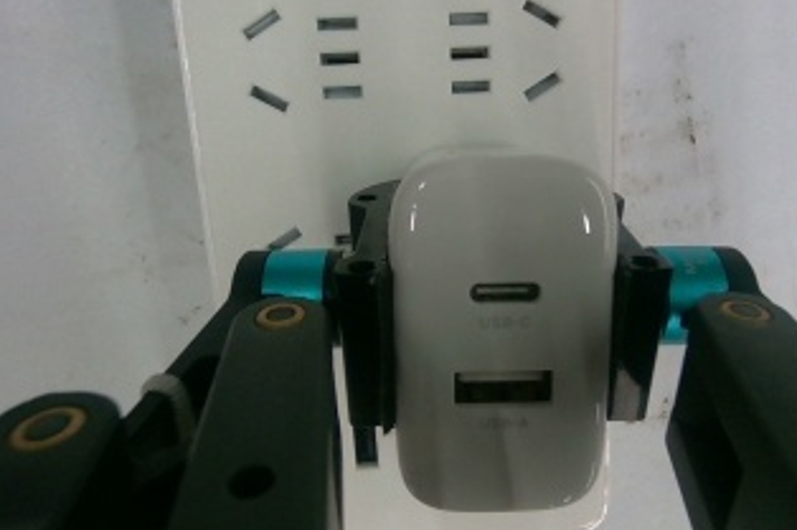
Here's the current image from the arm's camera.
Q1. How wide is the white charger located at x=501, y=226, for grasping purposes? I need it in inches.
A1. 1.3 inches

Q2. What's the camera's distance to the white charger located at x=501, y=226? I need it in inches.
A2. 3.2 inches

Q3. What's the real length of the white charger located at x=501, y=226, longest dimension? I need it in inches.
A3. 2.3 inches

